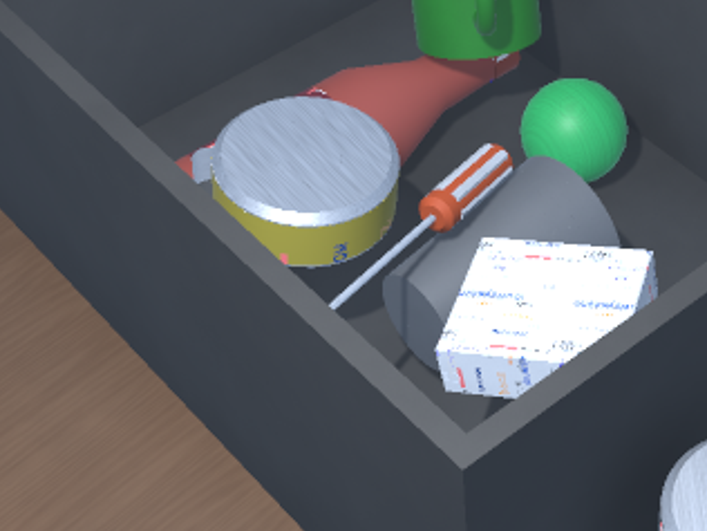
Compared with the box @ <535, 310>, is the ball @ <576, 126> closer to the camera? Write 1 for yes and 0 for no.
0
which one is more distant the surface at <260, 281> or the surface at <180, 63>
The surface at <180, 63>
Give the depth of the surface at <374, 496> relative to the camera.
~63 centimeters
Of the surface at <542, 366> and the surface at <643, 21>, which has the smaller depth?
The surface at <542, 366>
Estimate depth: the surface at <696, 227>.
~83 centimeters
